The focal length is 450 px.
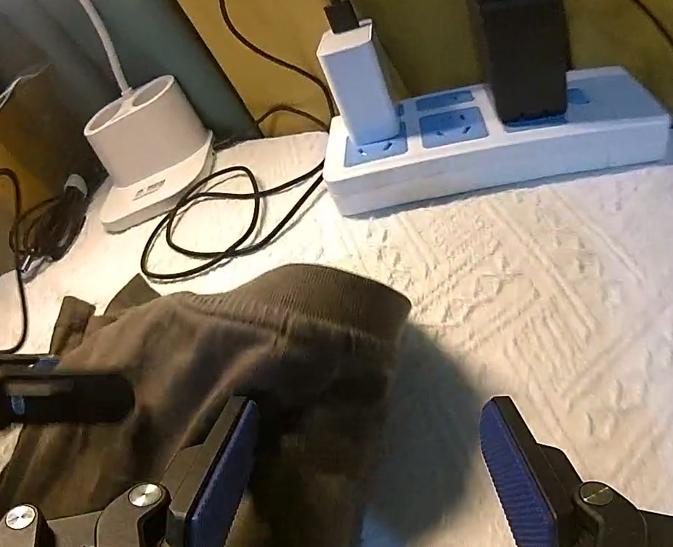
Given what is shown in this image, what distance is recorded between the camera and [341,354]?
12.5 centimetres

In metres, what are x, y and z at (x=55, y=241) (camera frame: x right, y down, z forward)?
(-0.250, -0.030, 0.340)

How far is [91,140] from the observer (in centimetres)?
31.8

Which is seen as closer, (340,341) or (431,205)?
(340,341)

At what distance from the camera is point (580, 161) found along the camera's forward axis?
193mm

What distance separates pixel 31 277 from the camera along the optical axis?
1.107 feet

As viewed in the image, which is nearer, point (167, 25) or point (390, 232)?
point (390, 232)

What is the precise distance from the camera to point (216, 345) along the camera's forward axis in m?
0.13

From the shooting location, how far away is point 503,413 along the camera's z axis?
107mm

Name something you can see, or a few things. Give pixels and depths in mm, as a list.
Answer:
- cardboard box [11,115]: 304 mm
- white power strip [491,137]: 200 mm

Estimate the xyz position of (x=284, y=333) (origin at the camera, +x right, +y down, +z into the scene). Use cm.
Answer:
(-1.4, 1.6, 12.2)

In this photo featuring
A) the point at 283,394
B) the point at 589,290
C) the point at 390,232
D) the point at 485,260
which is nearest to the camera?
the point at 283,394

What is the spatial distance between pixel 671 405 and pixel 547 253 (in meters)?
0.09

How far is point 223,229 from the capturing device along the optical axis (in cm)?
27.2

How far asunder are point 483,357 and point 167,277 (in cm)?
18.8

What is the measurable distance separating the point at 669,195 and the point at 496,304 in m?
0.11

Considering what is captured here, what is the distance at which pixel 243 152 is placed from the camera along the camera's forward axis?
330 mm
